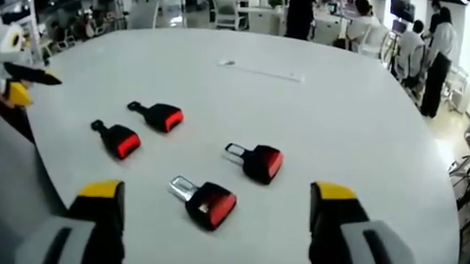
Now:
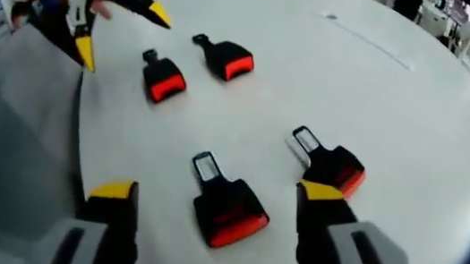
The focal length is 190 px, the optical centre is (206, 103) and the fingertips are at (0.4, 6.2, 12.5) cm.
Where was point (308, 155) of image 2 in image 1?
[240, 157]
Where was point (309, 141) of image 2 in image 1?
[237, 150]
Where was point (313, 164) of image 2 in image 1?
[245, 159]
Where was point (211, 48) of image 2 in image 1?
[147, 111]
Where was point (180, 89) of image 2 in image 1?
[137, 145]
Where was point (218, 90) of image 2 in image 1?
[164, 140]
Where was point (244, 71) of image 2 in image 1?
[178, 122]
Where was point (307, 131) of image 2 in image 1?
[234, 145]
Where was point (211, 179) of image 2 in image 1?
[188, 188]
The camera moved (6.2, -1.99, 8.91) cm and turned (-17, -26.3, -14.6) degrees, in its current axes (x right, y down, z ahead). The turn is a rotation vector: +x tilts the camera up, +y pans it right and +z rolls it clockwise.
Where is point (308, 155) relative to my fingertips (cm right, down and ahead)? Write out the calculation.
Match in image 1: (240, 157)
Lens distortion: too large to triangulate
Depth by eye ≈ 15.3 cm
Right of the camera ≈ 9.4 cm
Down from the camera ≈ 4.8 cm
From the fingertips = (right, down, depth) − fingertips = (9.4, 4.8, 15.3) − (0.4, 6.2, 12.5) = (9.0, -1.4, 2.8) cm
Between the fingers? no
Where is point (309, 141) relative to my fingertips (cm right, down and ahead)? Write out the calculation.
Match in image 1: (237, 150)
Lens distortion: too large to triangulate
Depth by eye ≈ 16.5 cm
Right of the camera ≈ 10.1 cm
Down from the camera ≈ 3.8 cm
From the fingertips = (right, down, depth) − fingertips = (10.1, 3.8, 16.5) − (0.4, 6.2, 12.5) = (9.7, -2.4, 4.0) cm
Between the fingers? no
